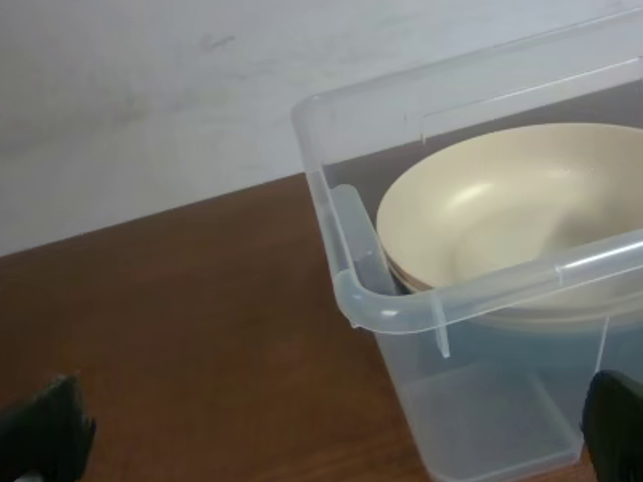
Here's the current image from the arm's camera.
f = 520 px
sideways move needed to align with the white bowl seen at (529, 191)? -> Right by 14.2 centimeters.
Depth estimate for the white bowl seen at (529, 191), please. -> ~39.4 centimeters.
